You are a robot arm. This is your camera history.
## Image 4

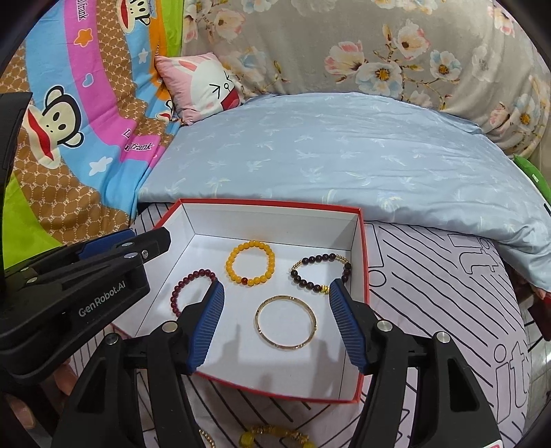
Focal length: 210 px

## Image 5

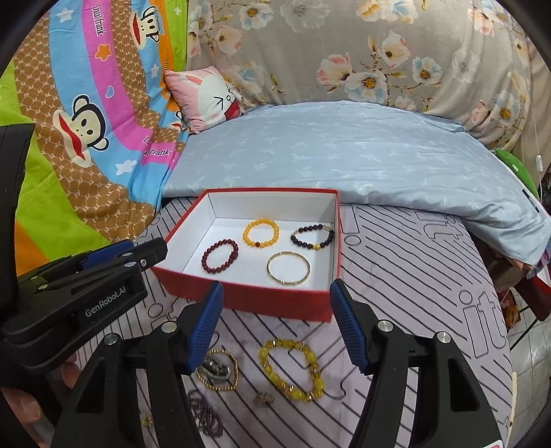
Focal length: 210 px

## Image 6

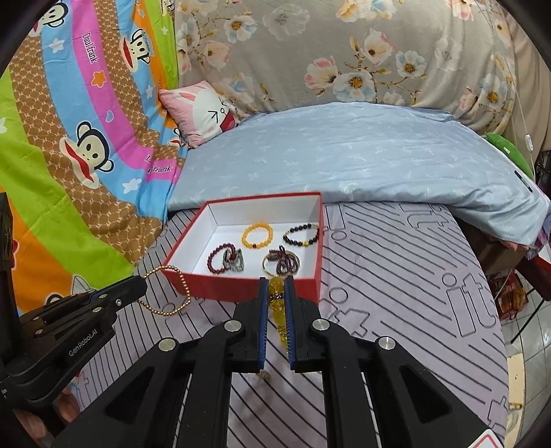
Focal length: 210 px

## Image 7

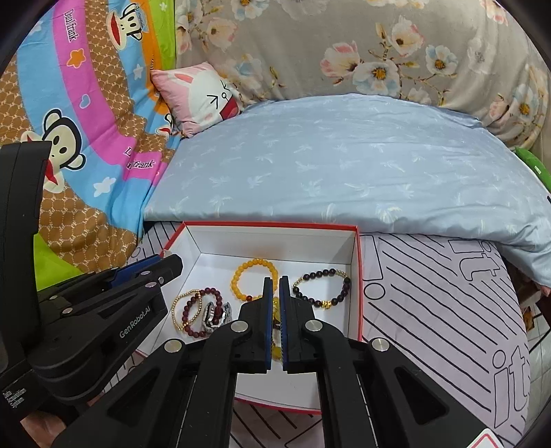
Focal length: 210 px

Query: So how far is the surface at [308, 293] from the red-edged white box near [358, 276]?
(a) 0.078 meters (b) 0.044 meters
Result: (a) 0.078 meters
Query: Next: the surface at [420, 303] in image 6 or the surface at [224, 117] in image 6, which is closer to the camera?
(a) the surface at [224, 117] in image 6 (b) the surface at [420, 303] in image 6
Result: (b) the surface at [420, 303] in image 6
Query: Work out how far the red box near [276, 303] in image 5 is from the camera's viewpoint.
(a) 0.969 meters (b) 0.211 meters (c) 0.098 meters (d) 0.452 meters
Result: (b) 0.211 meters
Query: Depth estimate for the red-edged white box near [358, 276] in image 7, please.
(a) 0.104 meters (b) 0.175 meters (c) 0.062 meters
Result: (b) 0.175 meters
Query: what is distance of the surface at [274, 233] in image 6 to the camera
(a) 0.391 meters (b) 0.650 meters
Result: (a) 0.391 meters
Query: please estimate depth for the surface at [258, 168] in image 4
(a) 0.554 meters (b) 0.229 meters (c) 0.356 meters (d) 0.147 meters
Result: (c) 0.356 meters
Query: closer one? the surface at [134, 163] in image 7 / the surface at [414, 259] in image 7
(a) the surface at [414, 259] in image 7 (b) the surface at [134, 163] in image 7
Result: (a) the surface at [414, 259] in image 7
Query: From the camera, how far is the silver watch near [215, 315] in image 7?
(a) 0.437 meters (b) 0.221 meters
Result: (b) 0.221 meters
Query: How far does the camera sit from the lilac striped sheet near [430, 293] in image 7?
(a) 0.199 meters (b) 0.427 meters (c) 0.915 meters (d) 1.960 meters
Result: (a) 0.199 meters
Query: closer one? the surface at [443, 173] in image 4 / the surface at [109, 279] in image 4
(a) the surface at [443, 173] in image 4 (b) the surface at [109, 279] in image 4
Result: (b) the surface at [109, 279] in image 4
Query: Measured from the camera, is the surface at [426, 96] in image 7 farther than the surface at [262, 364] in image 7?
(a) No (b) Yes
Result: (b) Yes
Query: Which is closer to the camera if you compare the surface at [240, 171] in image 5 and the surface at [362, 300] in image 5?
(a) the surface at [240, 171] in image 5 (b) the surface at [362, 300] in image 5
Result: (b) the surface at [362, 300] in image 5
